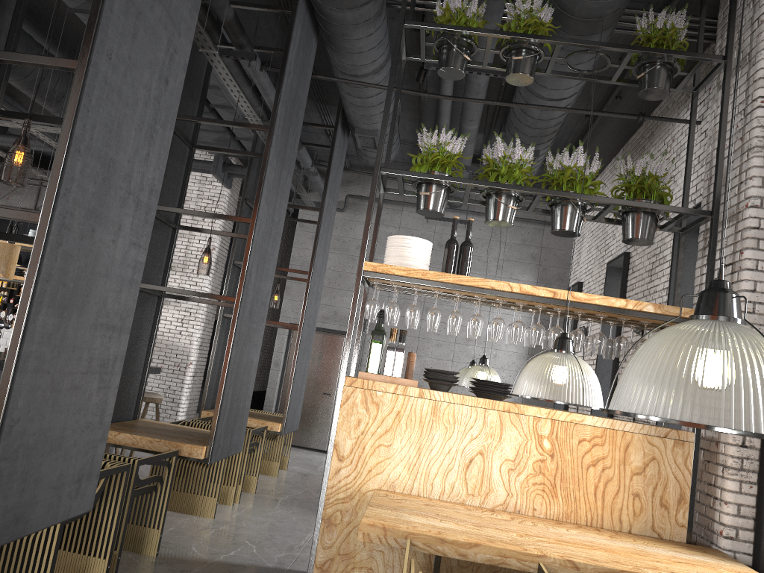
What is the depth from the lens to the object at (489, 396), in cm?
459.9
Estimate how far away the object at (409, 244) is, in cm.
482.3
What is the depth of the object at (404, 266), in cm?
479.7
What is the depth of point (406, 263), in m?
4.778
